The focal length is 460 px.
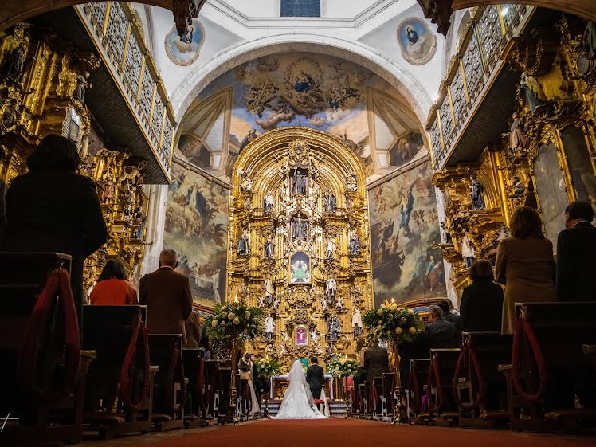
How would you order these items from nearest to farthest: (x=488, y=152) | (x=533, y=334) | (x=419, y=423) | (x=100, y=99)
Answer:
(x=533, y=334) < (x=419, y=423) < (x=100, y=99) < (x=488, y=152)

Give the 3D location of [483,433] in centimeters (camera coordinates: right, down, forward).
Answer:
(135, 153, 334)

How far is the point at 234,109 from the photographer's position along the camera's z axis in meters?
21.2

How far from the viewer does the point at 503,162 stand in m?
12.0

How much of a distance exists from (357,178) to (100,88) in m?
14.7

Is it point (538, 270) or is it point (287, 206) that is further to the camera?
point (287, 206)

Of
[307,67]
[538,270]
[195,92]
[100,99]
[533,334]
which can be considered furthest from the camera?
[307,67]

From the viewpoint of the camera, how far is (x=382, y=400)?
25.9 feet

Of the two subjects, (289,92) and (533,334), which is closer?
(533,334)

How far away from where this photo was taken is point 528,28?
8.50 m

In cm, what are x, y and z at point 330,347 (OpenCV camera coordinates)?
(137, 527, 1956)

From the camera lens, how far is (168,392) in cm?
415

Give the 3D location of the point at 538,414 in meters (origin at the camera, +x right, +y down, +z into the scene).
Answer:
(1.81, 1.44, 3.46)

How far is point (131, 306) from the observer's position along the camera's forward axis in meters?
3.49

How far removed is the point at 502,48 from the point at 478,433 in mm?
8393

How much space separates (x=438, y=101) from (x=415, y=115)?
5166 millimetres

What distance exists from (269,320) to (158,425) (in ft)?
52.9

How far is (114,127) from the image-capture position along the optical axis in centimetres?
1157

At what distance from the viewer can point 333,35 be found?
1906 centimetres

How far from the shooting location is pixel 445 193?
48.0 ft

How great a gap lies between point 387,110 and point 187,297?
17556 mm

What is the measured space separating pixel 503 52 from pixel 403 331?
564cm

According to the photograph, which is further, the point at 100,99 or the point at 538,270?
the point at 100,99
